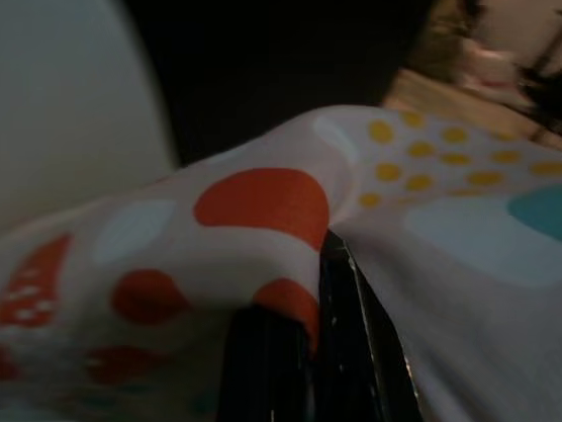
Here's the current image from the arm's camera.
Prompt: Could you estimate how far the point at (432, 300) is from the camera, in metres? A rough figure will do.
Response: Roughly 0.09 metres from the viewpoint.

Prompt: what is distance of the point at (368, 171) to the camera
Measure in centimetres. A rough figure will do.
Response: Its depth is about 14 centimetres.

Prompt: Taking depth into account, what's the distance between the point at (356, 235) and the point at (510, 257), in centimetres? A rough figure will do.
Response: approx 4 centimetres

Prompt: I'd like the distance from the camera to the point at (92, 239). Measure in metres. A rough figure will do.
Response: Roughly 0.10 metres from the viewpoint.

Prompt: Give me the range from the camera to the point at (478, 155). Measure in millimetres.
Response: About 142 millimetres.

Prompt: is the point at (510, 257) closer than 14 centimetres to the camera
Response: yes

